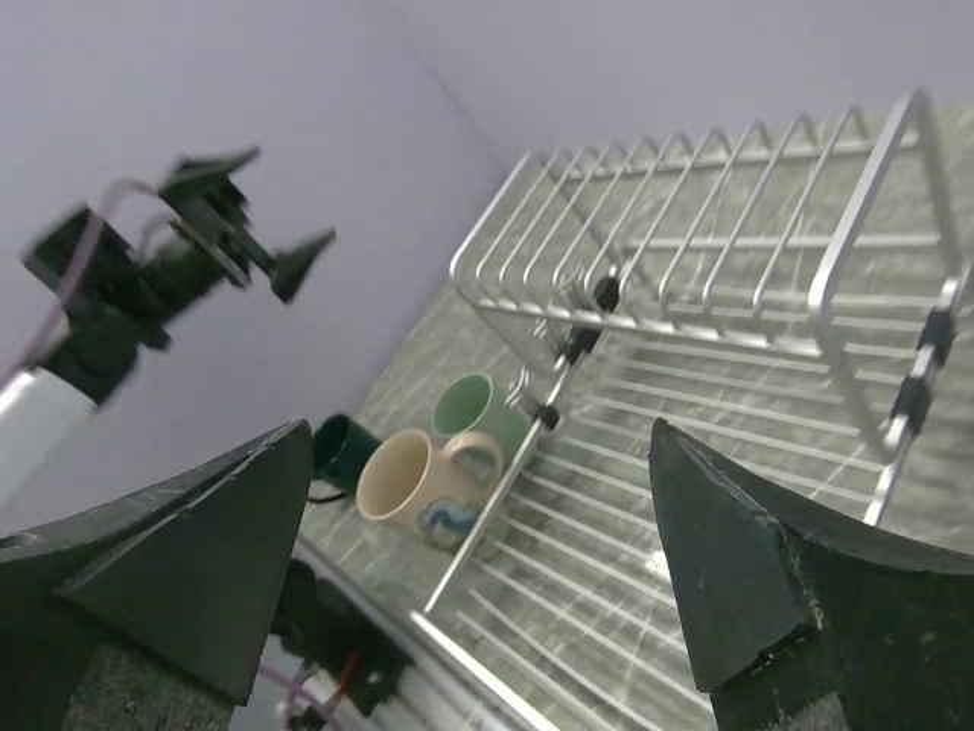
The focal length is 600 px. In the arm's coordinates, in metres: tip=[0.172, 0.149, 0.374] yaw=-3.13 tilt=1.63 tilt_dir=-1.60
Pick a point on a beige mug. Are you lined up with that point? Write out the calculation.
Beige mug: at (414, 495)
Going straight down, the gripper lands: below the picture
Error right in the picture ≈ -0.256 m
Error up in the picture ≈ 0.187 m
Picture right, in the arm's axes = (cos(yaw), sin(yaw)) = (cos(-3.13), sin(-3.13)) = (-1.000, -0.012)
Picture up, in the arm's axes = (-sin(yaw), cos(yaw)) = (0.012, -1.000)
Move = error right · picture right + error up · picture up = -0.256 · (-1.000, -0.012) + 0.187 · (0.012, -1.000) = (0.258, -0.184) m
Goal = tip + move = (0.172, 0.149) + (0.258, -0.184) = (0.430, -0.035) m
Length of the move = √(0.258² + (-0.184)²) = 0.317 m
Lined up (within 0.02 m)? 0.317 ≥ 0.02, so no
